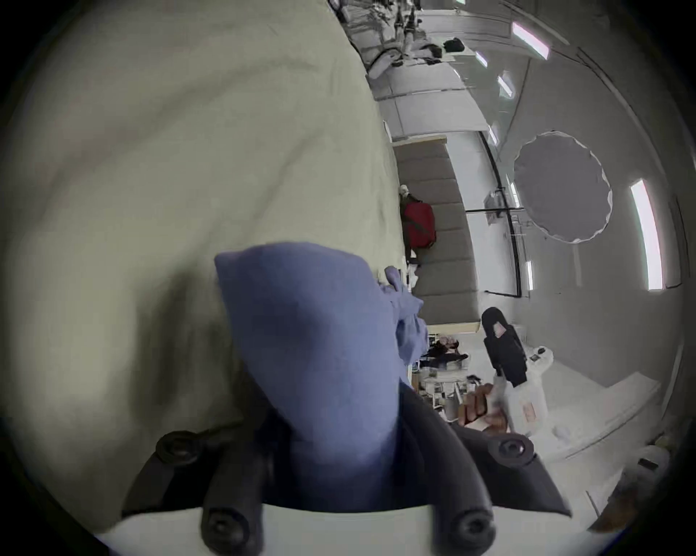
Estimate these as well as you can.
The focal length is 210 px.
Question: Tell me the distance between the camera and the spot at pixel column 339, row 143.
[A] 0.39 metres [B] 0.77 metres [C] 1.49 metres [D] 0.20 metres
Answer: D

Question: What is the distance between the camera and the spot at pixel column 362, row 224?
[A] 0.15 metres [B] 0.27 metres
Answer: B

Question: please estimate depth for the spot at pixel column 488, row 194
[A] 5.57 metres [B] 8.15 metres
Answer: A

Question: Which is farther away in this picture, the spot at pixel column 431, row 151 or the spot at pixel column 519, row 256?
[A] the spot at pixel column 519, row 256 [B] the spot at pixel column 431, row 151
Answer: A

Question: Tell me the distance between the spot at pixel column 339, row 143 and the spot at pixel column 488, row 194.
[A] 1.70 metres [B] 7.66 metres [C] 3.61 metres
Answer: B

Question: What's the distance to the spot at pixel column 390, row 106 from the camera position?
[A] 1.19 metres [B] 2.38 metres
Answer: B

Question: How far away from the viewer does the spot at pixel column 529, row 265 sit?
[A] 4.87 metres [B] 21.01 metres [C] 10.12 metres [D] 43.63 metres
Answer: A

